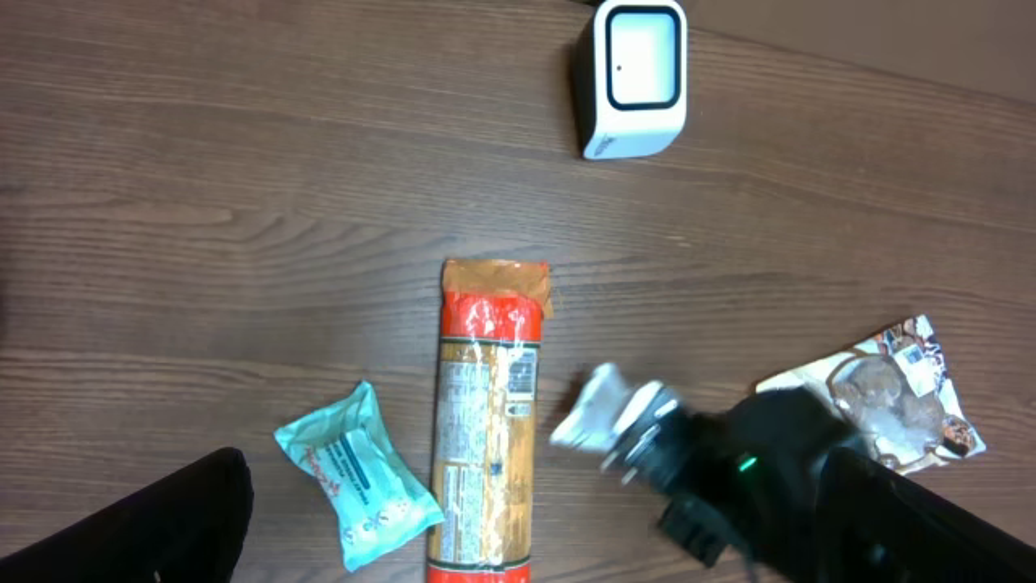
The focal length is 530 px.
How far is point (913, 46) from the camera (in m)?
0.640
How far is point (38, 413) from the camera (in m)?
0.391
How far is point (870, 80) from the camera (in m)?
0.618
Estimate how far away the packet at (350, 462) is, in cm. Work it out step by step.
Actual span ≈ 12.7 cm
Opposite edges: (321, 409), (398, 547)
Span in the image = √((398 - 321)² + (547 - 409)²) = 158 px
Distance from the camera = focal length · actual span / span in the image = 530 · 12.7 / 158 = 42.6 cm
